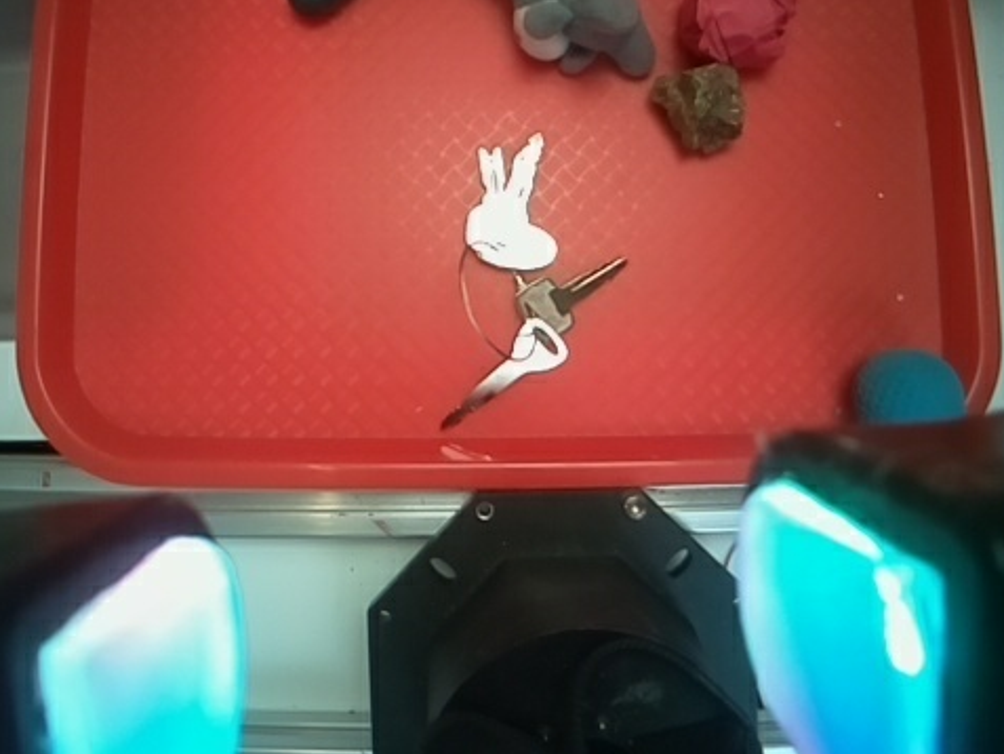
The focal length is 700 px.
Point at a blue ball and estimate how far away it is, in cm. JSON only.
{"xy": [904, 388], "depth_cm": 27.6}
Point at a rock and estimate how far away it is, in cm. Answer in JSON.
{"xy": [699, 106], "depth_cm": 27.7}
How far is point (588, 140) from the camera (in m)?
0.302
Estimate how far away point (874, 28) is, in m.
0.309
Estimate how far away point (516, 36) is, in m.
0.302
